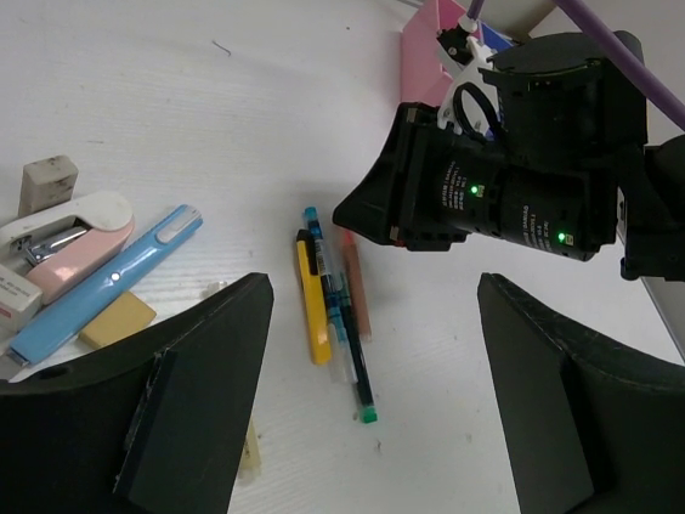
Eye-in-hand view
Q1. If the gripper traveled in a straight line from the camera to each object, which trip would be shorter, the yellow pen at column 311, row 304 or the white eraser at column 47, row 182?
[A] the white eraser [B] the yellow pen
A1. [A] the white eraser

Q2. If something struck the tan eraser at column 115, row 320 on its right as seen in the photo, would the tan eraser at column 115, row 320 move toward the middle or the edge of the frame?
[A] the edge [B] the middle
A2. [A] the edge

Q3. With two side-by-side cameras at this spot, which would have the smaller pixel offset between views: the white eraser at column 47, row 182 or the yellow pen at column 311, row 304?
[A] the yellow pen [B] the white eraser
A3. [A] the yellow pen

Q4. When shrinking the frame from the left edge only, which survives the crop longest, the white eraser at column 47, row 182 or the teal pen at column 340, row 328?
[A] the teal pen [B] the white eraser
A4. [A] the teal pen

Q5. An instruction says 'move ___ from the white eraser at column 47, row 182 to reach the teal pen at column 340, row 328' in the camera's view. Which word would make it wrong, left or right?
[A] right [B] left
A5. [B] left

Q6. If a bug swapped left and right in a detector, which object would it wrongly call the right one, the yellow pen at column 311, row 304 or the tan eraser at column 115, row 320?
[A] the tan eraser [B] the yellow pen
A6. [A] the tan eraser

